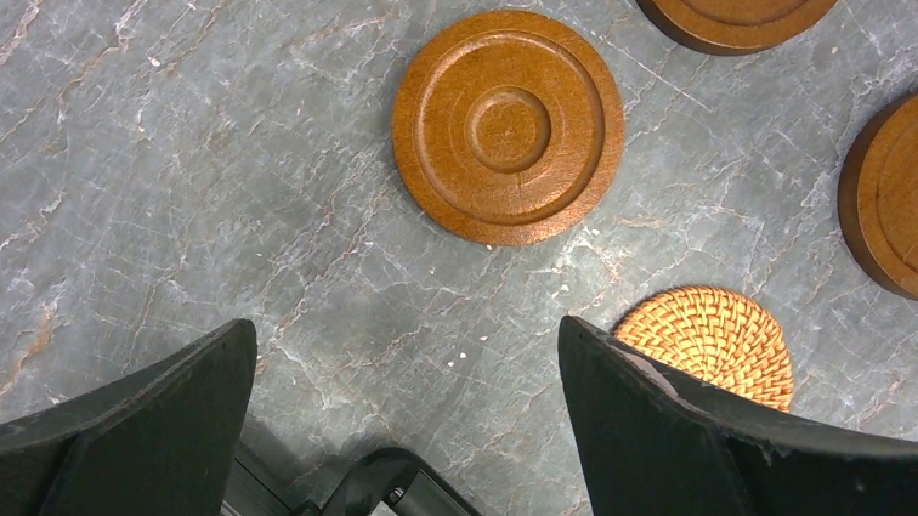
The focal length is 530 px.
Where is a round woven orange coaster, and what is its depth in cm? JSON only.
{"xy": [701, 329], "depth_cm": 25.8}
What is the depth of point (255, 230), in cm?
25.9
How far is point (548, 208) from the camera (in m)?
0.25
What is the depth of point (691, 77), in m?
0.26
